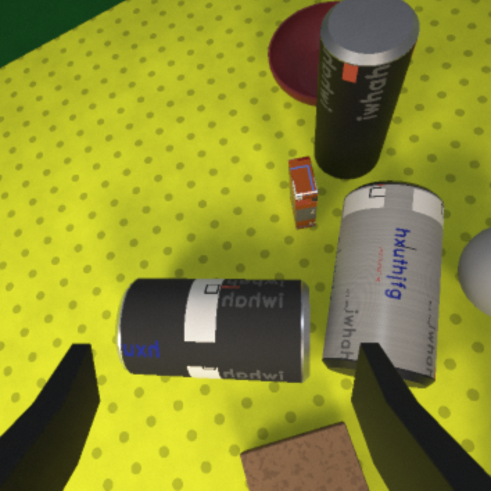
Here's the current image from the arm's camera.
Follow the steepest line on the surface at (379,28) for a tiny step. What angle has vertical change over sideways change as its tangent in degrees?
Roughly 0°
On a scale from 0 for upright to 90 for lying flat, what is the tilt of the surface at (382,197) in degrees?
Roughly 71°
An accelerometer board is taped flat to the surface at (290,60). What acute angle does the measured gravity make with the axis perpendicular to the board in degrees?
Roughly 32°
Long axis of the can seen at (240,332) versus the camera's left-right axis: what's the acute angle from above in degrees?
Roughly 2°
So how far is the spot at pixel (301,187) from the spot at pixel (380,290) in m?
Roughly 0.08 m
